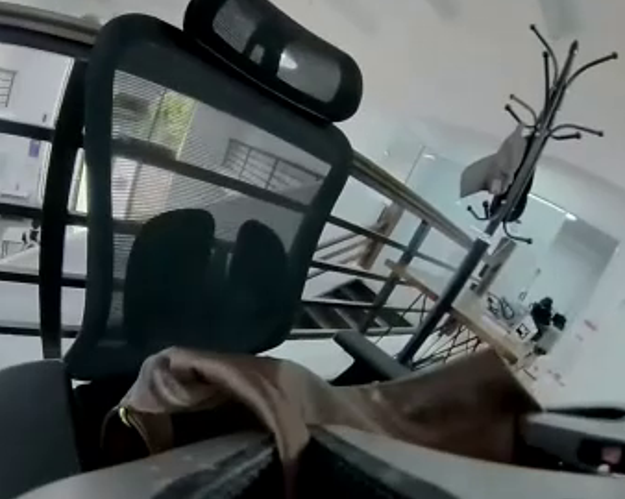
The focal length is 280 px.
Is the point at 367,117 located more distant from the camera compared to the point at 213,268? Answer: Yes
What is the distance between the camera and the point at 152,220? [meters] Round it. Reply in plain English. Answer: Its depth is about 0.36 m.
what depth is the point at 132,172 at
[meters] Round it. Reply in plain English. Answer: It's roughly 0.33 m from the lens.
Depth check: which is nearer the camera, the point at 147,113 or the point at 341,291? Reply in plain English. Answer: the point at 147,113
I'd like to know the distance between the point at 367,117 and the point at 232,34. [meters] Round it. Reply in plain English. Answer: I get 3.79 m.
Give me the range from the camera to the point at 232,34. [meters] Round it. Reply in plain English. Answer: Depth: 0.36 m.
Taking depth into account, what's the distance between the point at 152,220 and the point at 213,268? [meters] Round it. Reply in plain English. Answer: Just about 0.13 m.
